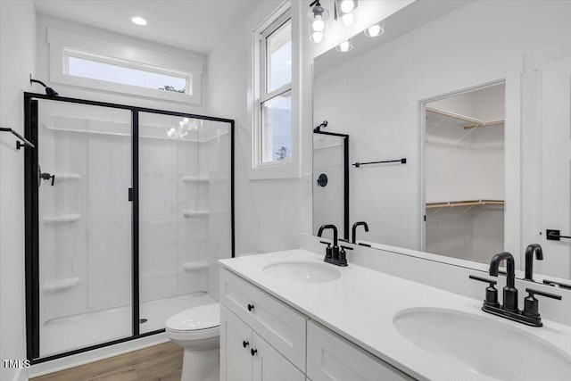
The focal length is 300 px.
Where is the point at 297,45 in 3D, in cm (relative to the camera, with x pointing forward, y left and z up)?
(194, -8, 96)

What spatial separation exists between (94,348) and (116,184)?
1.29m

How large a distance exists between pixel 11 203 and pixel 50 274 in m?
0.86

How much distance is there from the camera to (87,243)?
252cm

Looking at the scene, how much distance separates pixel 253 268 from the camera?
1.48m

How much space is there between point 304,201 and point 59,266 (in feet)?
6.80

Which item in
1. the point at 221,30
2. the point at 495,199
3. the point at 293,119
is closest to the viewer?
the point at 495,199

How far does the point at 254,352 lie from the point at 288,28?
82.7 inches

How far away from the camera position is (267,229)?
2336mm

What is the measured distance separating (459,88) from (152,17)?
275cm

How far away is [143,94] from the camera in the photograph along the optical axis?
3.24 m

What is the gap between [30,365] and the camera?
2055mm

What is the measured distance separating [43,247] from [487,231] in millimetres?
2812

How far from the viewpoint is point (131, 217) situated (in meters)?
2.51

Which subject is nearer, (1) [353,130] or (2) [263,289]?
(2) [263,289]

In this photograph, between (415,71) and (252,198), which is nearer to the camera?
(415,71)

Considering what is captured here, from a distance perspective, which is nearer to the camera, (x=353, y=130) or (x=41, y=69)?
(x=353, y=130)

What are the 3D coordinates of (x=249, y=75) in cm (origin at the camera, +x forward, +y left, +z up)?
(244, 30, 95)

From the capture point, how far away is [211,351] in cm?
185

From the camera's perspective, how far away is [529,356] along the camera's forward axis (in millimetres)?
764

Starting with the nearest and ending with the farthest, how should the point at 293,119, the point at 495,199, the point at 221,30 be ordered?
the point at 495,199, the point at 293,119, the point at 221,30

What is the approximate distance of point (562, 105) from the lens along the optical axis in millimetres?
856

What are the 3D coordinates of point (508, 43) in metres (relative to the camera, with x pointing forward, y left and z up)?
(0.96, -0.73, 0.48)
